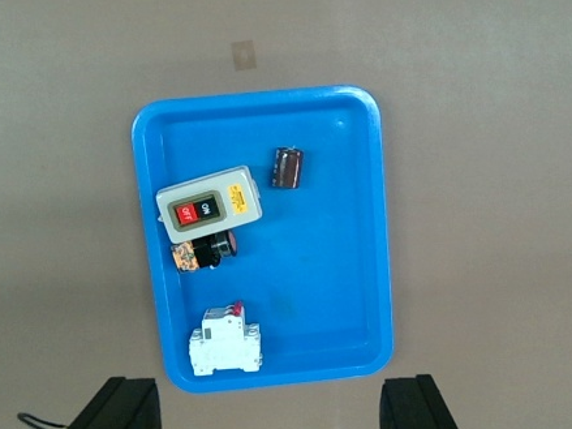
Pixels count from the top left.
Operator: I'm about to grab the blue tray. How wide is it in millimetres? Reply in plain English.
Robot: Something like 265 millimetres.
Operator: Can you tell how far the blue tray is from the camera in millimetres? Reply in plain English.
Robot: 611 millimetres.
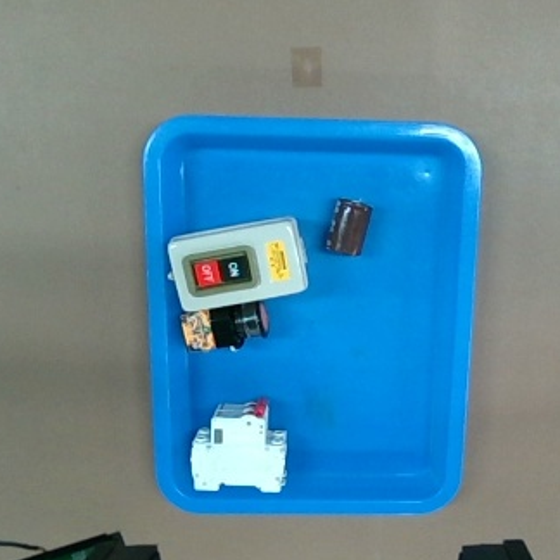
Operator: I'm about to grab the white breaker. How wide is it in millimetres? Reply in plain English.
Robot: Something like 78 millimetres.
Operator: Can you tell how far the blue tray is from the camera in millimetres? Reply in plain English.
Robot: 581 millimetres.
